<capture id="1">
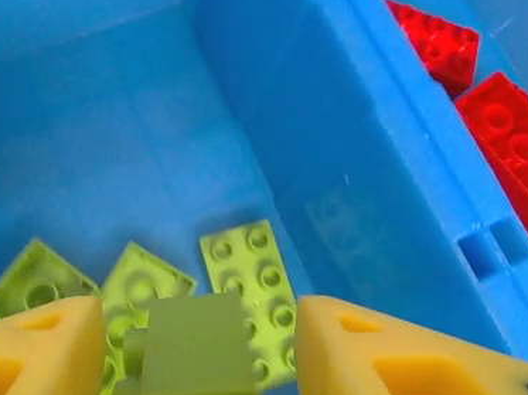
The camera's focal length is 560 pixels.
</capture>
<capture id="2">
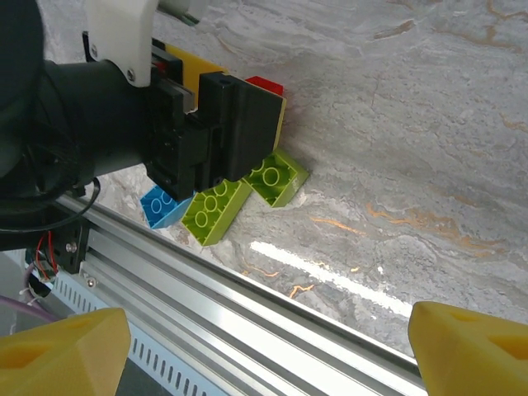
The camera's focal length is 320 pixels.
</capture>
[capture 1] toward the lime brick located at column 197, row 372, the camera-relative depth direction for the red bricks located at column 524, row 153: closer
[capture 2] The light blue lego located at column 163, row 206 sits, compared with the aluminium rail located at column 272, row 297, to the left in the photo.
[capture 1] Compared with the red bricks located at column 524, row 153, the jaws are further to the left in the image.
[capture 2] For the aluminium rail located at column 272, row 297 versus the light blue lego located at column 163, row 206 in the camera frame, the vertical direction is down.
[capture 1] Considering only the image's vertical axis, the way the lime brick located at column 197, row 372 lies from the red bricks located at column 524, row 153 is down.
